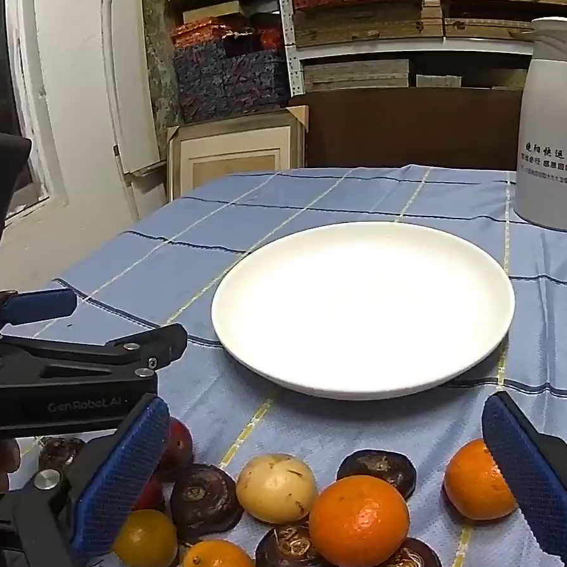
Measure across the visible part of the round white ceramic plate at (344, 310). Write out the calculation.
Real size ≈ 24.4 cm
Edges: (211, 316), (514, 305)
Size in pixels = √((514 − 211)² + (316 − 305)²) = 303 px
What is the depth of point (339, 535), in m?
0.135
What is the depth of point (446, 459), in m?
0.210
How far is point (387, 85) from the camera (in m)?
1.238
